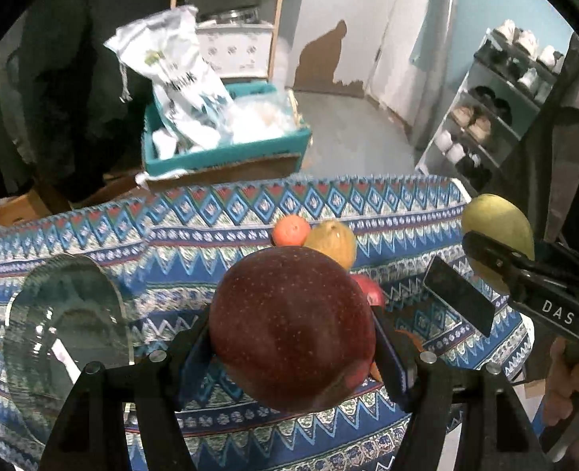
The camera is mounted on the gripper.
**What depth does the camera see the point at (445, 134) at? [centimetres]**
89.6 centimetres

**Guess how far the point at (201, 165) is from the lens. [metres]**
0.434 metres

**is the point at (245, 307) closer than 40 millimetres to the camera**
Nope

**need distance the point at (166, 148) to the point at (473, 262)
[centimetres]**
54.5 centimetres

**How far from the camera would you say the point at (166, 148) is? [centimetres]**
45.3 centimetres

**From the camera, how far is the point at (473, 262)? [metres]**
0.134 metres

